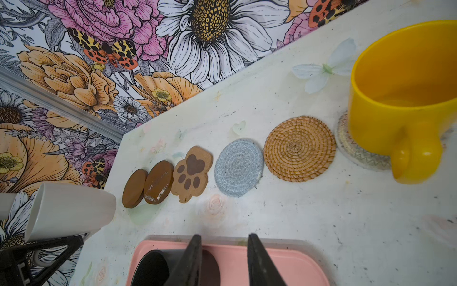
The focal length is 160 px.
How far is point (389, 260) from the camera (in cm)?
16.4
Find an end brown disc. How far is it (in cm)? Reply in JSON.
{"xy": [159, 180], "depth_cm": 41.9}
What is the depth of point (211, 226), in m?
0.294
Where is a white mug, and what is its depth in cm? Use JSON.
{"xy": [72, 210], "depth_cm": 24.7}
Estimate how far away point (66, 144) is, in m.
0.604
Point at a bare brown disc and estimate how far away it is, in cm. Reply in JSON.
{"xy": [300, 144], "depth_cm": 25.8}
